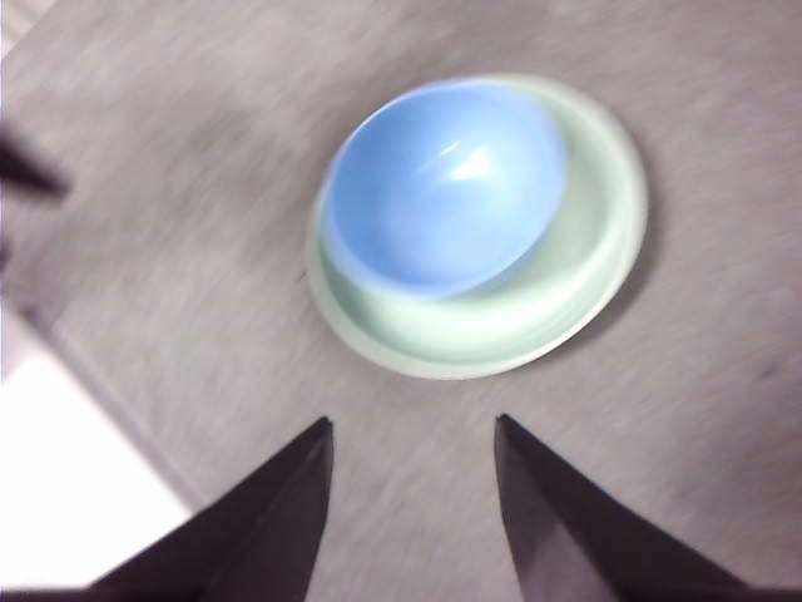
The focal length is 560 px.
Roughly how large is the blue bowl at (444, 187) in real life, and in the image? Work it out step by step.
Actual span: about 13.8 cm
Edge pixels: (323, 188), (563, 188)
Span in pixels = 563 - 323 = 240 px
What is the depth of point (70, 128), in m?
0.525
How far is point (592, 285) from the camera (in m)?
0.318
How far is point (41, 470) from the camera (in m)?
0.391
